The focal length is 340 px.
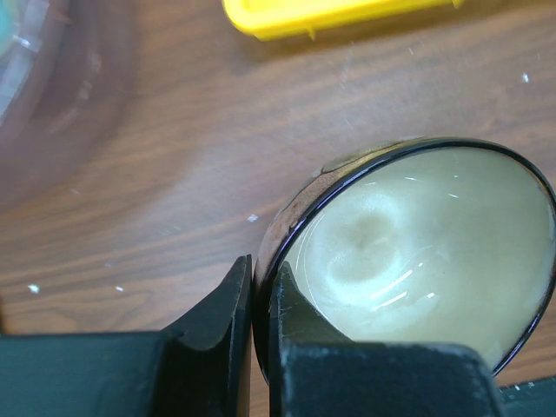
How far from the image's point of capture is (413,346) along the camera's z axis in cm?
3.3

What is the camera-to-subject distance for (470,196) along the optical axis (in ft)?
0.489

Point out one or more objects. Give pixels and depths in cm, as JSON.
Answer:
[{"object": "dark-rimmed bowl", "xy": [417, 252], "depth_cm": 17.5}]

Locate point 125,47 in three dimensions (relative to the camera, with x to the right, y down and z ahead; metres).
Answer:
(-0.145, -0.151, 0.308)

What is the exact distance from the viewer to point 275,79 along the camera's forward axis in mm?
307

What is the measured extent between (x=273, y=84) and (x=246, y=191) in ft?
0.330

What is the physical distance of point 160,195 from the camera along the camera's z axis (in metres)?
0.322

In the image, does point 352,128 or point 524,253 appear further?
point 352,128

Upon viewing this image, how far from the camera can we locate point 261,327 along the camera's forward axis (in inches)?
4.53

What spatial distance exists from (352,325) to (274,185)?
169mm

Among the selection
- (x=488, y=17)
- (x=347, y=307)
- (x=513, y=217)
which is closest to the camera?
(x=513, y=217)

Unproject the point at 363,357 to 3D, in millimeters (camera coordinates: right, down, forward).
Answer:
(8, 14, 32)

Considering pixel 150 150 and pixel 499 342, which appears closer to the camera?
pixel 499 342

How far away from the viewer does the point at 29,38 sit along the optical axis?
0.258 m

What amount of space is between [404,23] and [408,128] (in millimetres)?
91

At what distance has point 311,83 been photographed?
12.04 inches

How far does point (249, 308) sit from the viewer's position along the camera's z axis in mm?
103

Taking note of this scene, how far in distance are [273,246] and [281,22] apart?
0.640 feet
